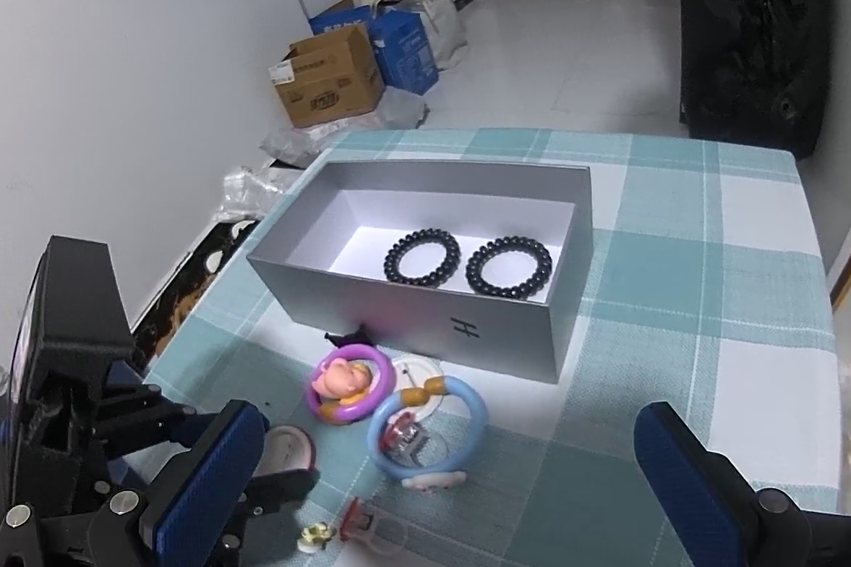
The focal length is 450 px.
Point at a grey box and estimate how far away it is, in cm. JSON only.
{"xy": [466, 195], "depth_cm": 27.5}
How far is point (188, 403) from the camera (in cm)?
26.2
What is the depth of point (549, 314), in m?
0.175
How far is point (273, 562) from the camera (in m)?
0.179
